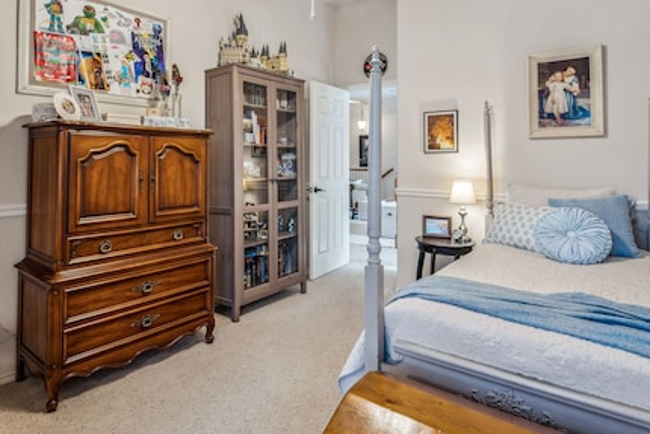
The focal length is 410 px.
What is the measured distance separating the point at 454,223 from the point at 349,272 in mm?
1361

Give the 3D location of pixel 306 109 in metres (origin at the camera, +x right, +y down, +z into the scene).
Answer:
(-0.21, -1.12, 4.19)

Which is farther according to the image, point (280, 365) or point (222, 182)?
point (222, 182)

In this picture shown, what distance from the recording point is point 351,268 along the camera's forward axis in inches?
193

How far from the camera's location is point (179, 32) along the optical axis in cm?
307

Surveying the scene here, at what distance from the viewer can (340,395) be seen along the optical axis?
7.53 ft

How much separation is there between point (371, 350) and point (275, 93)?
99.7 inches

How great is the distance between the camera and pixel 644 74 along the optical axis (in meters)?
3.10

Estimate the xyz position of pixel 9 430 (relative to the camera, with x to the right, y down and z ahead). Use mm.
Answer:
(-1484, 993, 1923)

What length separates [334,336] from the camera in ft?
10.1

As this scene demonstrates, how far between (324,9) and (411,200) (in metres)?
2.53

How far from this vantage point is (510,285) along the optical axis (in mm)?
2125

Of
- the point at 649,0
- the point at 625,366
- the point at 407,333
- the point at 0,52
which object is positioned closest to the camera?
the point at 625,366

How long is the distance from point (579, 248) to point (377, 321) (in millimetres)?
1514

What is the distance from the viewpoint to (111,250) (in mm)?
2276

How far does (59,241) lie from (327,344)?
1814 millimetres

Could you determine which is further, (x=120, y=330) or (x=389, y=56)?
(x=389, y=56)

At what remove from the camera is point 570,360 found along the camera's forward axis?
4.73ft

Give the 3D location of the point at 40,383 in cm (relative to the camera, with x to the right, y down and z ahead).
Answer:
(-164, 95, 234)

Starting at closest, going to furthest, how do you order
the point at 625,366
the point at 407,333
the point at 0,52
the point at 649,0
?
the point at 625,366 → the point at 407,333 → the point at 0,52 → the point at 649,0

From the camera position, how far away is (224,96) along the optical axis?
324 centimetres

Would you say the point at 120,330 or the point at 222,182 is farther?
the point at 222,182

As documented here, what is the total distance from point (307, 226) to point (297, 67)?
1.74 meters
